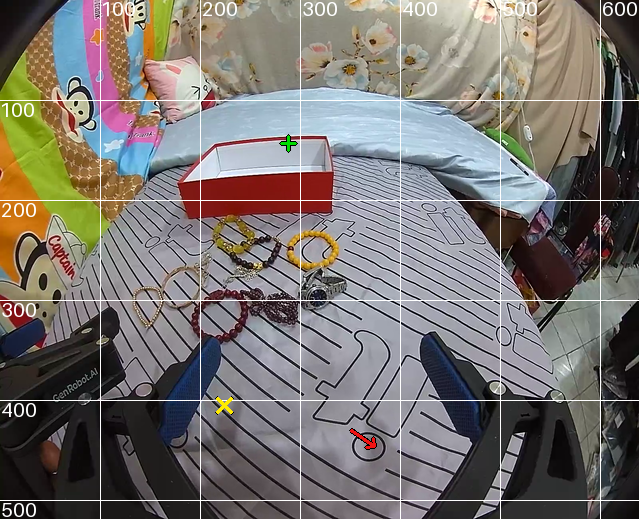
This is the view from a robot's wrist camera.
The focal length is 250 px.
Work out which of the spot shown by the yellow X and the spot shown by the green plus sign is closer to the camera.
the spot shown by the yellow X

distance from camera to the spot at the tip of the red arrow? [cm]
roughly 15.2 cm

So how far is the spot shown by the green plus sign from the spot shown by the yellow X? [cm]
roughly 44.5 cm

